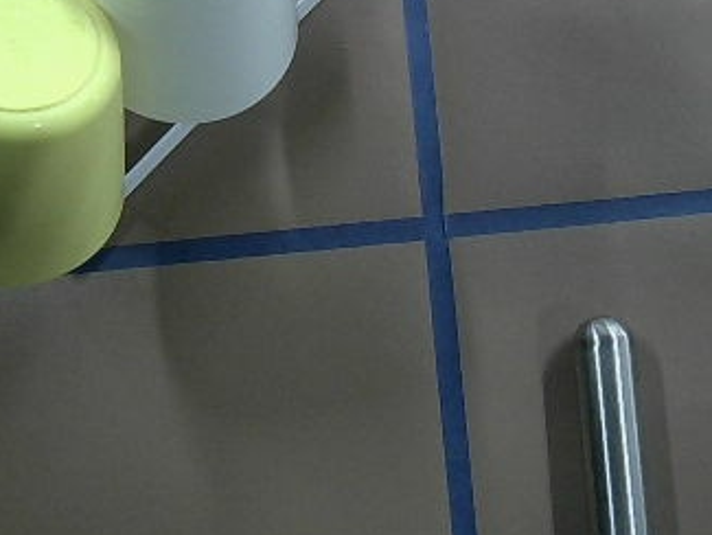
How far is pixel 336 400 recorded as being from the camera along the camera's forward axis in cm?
41.1

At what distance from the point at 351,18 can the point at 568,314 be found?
0.496 feet

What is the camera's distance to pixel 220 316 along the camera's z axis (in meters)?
0.42

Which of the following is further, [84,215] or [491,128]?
[491,128]

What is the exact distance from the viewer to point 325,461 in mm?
410

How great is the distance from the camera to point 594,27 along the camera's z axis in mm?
413

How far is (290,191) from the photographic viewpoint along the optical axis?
42.0 centimetres

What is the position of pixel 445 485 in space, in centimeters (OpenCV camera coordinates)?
(3.6, 8.7, 40.5)

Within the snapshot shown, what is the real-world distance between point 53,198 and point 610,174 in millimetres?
219

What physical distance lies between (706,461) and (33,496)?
0.27 meters

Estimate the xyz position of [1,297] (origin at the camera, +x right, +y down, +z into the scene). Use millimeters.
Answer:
(-144, 12, 428)

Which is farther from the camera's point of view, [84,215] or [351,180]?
[351,180]

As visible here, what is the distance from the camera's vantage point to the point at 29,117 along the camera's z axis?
273mm

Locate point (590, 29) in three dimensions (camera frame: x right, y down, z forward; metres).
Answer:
(0.097, -0.098, 0.413)

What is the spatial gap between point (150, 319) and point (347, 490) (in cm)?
10.5

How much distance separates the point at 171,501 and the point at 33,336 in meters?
0.09

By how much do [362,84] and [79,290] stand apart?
0.468ft

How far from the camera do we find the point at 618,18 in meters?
0.41

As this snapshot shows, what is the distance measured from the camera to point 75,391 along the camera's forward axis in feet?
1.38

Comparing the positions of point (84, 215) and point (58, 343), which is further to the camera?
point (58, 343)

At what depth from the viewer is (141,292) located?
0.42 meters
